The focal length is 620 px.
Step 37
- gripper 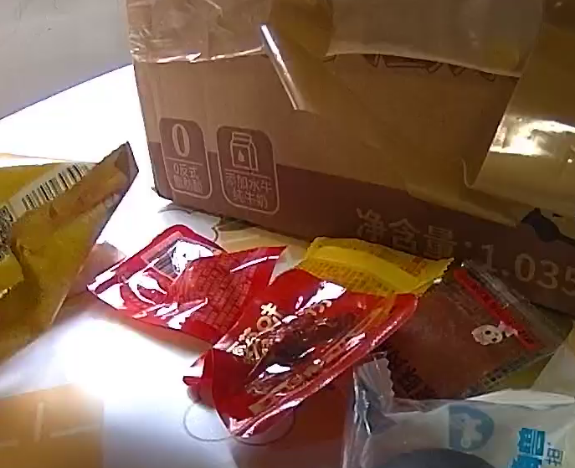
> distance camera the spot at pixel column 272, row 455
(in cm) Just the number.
18.3
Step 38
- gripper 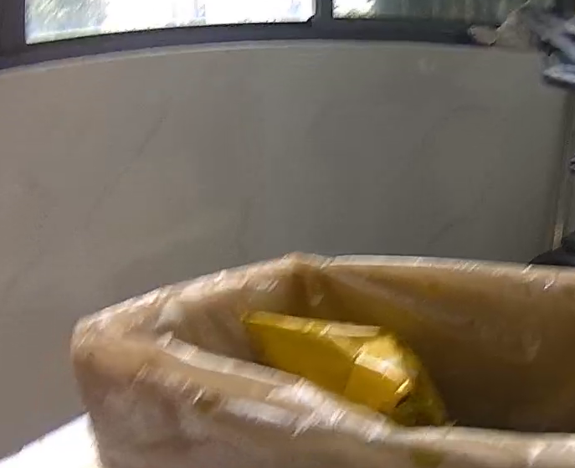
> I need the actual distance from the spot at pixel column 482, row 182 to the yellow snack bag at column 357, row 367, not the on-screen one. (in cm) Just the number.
120.8
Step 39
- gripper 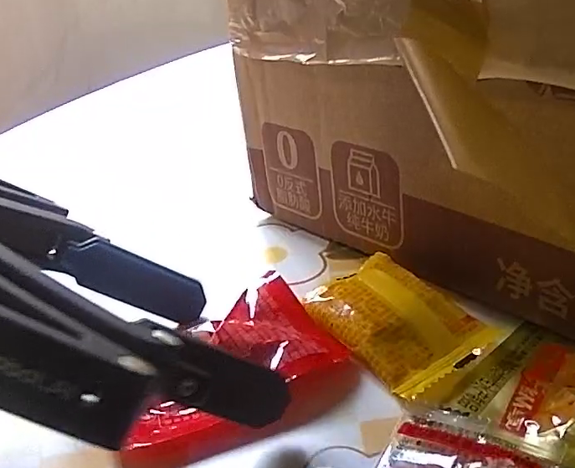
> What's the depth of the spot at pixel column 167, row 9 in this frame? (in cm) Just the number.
114.5
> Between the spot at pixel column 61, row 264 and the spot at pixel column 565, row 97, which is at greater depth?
spot at pixel column 61, row 264
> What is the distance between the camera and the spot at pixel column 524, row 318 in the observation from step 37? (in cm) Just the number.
20.8
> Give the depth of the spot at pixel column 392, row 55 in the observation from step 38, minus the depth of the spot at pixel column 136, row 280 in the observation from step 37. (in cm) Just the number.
106.7
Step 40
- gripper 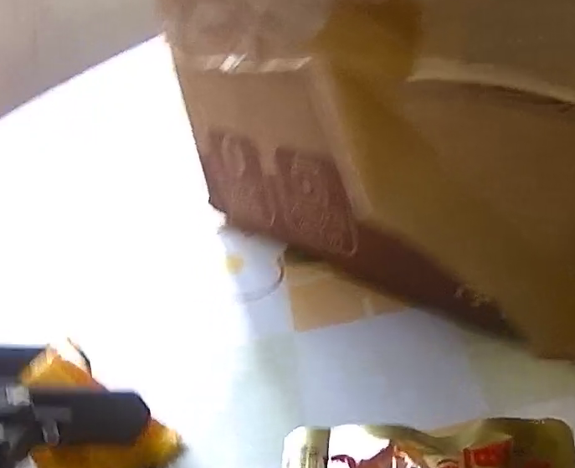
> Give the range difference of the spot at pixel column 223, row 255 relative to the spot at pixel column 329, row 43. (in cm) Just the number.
10.1
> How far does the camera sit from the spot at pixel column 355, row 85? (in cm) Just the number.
13.0
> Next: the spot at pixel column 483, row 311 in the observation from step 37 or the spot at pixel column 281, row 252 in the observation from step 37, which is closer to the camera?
spot at pixel column 483, row 311 in the observation from step 37
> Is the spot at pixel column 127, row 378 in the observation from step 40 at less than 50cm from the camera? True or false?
true
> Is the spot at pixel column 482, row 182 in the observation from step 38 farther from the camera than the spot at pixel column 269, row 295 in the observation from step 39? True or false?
true
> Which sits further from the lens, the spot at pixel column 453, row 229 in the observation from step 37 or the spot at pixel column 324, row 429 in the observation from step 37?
spot at pixel column 453, row 229 in the observation from step 37
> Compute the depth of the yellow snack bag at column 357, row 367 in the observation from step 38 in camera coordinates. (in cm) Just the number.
33.3
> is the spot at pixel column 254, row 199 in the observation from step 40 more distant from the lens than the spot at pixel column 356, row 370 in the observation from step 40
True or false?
true
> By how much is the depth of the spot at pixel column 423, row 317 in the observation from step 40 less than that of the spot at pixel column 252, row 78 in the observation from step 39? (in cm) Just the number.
5.5
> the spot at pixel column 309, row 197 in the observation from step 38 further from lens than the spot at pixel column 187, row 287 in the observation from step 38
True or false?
true
